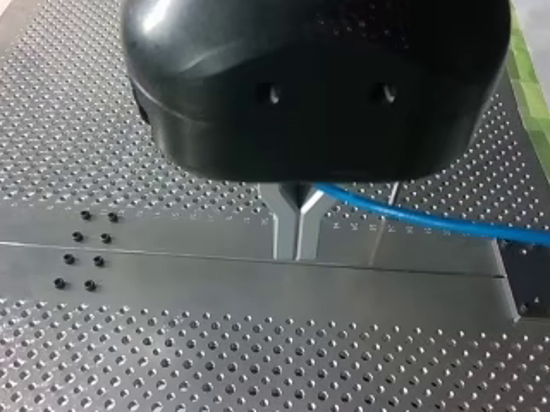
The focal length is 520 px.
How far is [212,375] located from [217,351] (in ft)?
0.076

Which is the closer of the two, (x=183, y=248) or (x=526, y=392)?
(x=526, y=392)

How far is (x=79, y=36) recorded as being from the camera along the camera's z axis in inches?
32.00

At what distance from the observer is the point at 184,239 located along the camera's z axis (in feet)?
1.823

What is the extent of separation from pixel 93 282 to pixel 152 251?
0.217ft

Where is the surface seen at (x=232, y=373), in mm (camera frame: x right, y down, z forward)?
(-37, 148, 457)

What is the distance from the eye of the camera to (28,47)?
0.787 meters

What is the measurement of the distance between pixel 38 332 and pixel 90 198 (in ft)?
0.558

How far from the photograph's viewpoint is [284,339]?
482mm

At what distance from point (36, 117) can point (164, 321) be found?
0.361 m

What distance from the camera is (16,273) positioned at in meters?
0.517

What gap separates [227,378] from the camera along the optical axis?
1.487 feet

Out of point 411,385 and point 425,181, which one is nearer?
point 411,385

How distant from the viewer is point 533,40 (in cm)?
86.2

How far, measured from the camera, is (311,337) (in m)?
0.484

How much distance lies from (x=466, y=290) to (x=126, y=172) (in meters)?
0.400

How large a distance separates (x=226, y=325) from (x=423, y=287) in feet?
0.663

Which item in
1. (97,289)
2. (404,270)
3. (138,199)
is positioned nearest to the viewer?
(97,289)

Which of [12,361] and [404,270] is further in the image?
[404,270]

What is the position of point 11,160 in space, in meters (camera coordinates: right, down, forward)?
(-0.318, -0.055, 0.624)

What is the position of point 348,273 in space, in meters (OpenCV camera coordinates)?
(0.075, 0.070, 0.536)

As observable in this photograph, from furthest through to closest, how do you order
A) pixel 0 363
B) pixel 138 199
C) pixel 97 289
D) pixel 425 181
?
pixel 425 181 → pixel 138 199 → pixel 97 289 → pixel 0 363

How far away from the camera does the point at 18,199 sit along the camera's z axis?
22.91 inches
